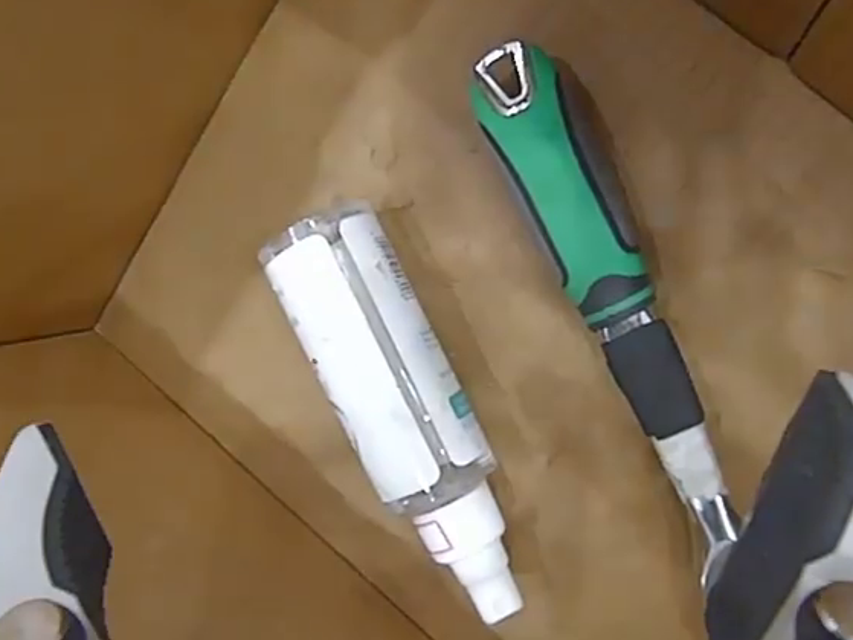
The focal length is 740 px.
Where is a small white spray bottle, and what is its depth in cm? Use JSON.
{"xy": [341, 286], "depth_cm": 21.9}
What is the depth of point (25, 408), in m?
0.243
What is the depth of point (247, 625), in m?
0.234
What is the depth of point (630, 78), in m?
0.225
